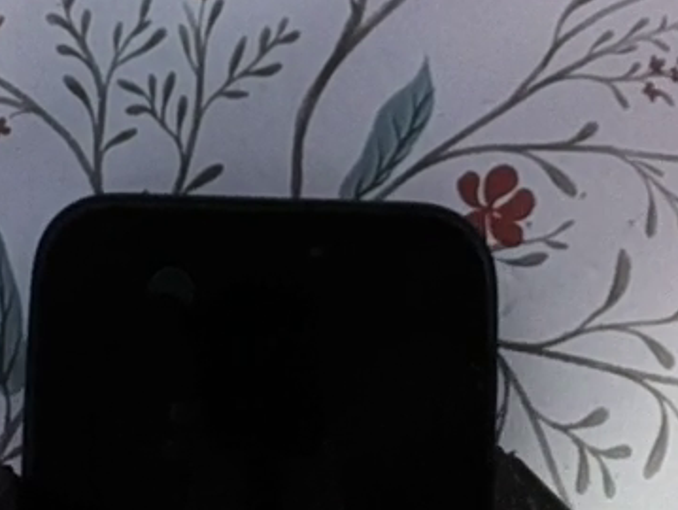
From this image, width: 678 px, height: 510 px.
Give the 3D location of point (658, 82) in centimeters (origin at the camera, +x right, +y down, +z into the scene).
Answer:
(6.5, -3.2, 11.5)

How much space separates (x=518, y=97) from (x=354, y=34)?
0.032 meters

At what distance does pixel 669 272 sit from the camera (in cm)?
11.2

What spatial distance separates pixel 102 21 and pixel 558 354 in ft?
0.328

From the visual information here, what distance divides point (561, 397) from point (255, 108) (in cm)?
7.3

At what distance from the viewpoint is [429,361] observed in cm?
9.9

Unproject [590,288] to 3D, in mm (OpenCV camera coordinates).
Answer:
(45, 7, 110)

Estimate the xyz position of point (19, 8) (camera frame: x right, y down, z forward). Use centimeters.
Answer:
(-5.9, -4.5, 10.3)

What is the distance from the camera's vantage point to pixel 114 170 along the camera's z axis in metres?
0.103

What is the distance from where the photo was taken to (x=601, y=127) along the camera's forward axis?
0.113 metres

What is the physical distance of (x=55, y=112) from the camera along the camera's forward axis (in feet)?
0.335

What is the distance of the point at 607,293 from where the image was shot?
0.362ft

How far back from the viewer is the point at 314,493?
0.095 m

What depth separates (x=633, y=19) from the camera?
0.381ft

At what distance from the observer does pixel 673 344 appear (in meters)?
0.111

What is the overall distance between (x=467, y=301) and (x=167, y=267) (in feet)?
0.154

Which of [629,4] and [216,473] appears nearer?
[216,473]

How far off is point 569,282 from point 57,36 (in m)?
0.102

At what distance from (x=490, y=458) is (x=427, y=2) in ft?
0.261
